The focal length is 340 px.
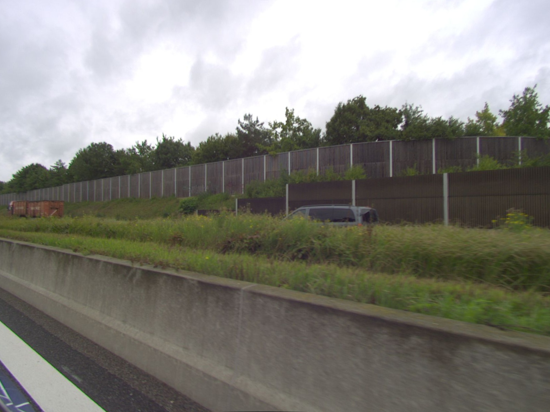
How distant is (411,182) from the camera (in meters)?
22.0

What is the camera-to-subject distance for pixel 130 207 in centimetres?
6093

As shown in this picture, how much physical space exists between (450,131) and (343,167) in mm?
10812

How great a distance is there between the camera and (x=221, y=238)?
5354 millimetres

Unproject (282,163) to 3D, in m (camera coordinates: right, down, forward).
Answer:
(0.91, -5.12, 42.21)

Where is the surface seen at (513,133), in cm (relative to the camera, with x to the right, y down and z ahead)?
(2451, -726, 3603)

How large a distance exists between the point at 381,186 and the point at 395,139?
14.9m

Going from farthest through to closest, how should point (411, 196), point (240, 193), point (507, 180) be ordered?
point (240, 193) → point (411, 196) → point (507, 180)

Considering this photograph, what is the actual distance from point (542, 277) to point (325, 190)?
2327 centimetres

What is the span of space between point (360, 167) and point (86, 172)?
6717 centimetres

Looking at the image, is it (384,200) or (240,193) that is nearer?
(384,200)

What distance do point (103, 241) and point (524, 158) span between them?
36.1m

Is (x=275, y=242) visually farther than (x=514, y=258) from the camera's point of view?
Yes

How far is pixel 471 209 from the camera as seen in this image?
19.8 m

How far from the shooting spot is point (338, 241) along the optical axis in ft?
14.0

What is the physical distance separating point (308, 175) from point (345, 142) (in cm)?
535

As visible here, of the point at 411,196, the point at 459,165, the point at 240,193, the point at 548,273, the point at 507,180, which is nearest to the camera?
the point at 548,273

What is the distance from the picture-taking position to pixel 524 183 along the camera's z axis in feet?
60.1

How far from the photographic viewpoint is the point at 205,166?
51.9 meters

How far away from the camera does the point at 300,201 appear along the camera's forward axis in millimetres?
27404

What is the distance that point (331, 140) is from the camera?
40.6 m

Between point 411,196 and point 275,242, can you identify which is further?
point 411,196

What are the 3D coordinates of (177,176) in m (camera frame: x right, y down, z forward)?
(-16.21, -4.76, 56.62)
